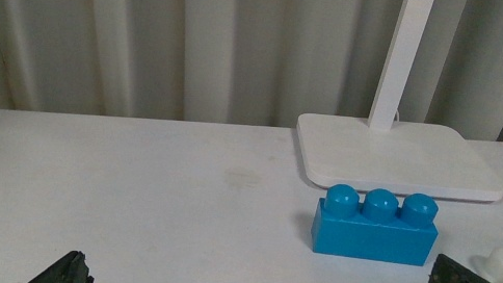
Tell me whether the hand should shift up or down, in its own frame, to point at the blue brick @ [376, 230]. You'd move down.
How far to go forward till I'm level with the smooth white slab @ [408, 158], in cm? Approximately 35.9 cm.
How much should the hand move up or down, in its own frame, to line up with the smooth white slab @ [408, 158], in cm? Move 14.3 cm down.
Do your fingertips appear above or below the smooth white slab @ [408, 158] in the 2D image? The fingertips appear below the smooth white slab @ [408, 158] in the 2D image.
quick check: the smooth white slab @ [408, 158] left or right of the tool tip Pretty sure it's right.
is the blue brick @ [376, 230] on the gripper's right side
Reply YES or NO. YES
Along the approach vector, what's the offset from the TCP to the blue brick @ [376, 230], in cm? The blue brick @ [376, 230] is 20.1 cm ahead.
